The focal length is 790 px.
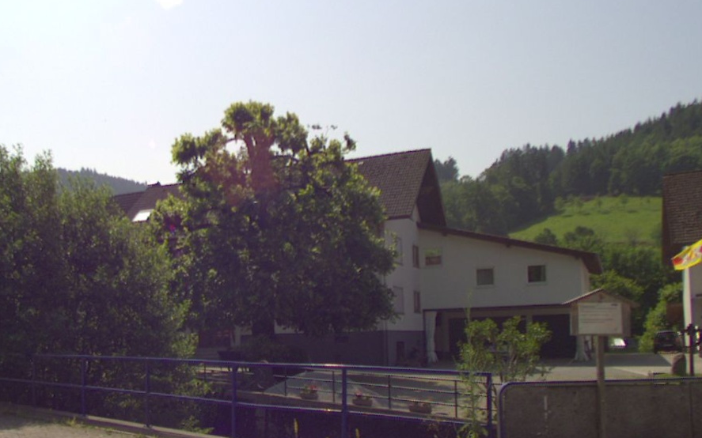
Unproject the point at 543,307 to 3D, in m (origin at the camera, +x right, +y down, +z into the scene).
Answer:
(11.10, 5.20, 49.87)

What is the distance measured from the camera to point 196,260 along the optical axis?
107 feet

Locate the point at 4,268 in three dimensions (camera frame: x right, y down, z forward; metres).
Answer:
(-6.61, 0.85, 14.28)

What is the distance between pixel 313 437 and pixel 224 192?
18067mm

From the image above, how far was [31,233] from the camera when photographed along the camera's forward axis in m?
15.3

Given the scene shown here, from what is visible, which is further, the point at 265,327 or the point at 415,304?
the point at 415,304

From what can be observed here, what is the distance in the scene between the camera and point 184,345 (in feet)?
59.8

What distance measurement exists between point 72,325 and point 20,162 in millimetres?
3927

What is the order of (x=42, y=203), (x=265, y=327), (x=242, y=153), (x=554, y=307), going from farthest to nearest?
(x=554, y=307), (x=242, y=153), (x=265, y=327), (x=42, y=203)

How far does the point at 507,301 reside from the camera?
5048 cm

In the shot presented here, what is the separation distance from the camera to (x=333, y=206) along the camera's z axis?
34262mm

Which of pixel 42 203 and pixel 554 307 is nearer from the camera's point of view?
pixel 42 203

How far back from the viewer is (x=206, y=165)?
108 feet

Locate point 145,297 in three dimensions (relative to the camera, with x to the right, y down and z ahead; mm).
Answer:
(-4331, 1583, 16311)

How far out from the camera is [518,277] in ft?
166

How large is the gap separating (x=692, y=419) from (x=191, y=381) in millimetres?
11627

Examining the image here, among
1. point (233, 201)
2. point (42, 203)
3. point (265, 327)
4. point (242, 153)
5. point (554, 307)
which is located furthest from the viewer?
point (554, 307)

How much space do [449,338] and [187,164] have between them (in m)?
28.6

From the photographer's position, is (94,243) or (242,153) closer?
(94,243)

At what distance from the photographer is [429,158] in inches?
1931

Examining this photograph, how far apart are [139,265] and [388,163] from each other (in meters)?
32.5

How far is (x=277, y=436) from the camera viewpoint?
2361cm

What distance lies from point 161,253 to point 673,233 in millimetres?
39192
